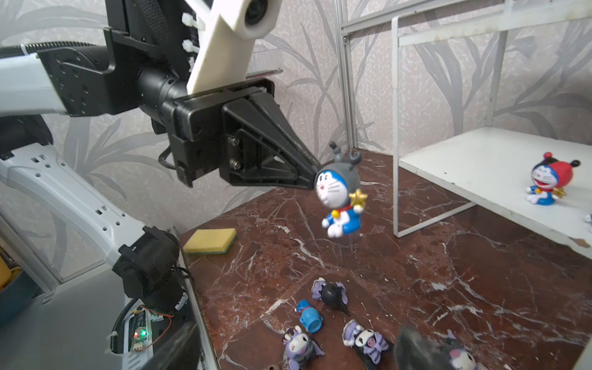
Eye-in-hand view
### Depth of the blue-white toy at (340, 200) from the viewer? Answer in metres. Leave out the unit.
0.148

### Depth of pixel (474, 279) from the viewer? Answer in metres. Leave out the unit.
0.381

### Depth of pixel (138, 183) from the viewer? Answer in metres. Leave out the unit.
0.664

